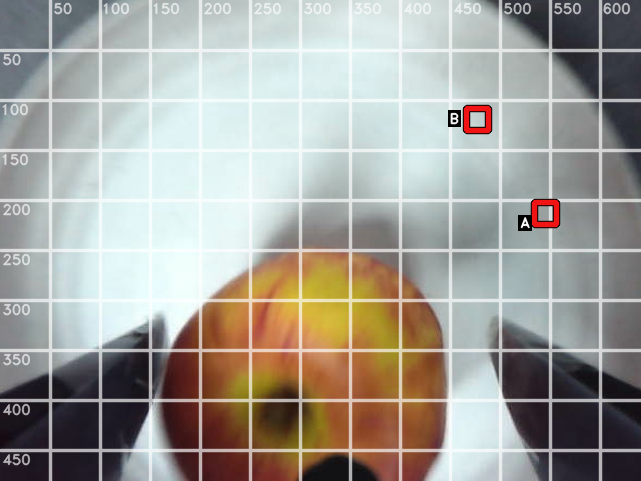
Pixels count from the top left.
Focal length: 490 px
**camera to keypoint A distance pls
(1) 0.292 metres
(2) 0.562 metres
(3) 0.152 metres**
(3) 0.152 metres

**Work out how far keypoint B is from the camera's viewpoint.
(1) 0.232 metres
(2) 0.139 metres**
(2) 0.139 metres

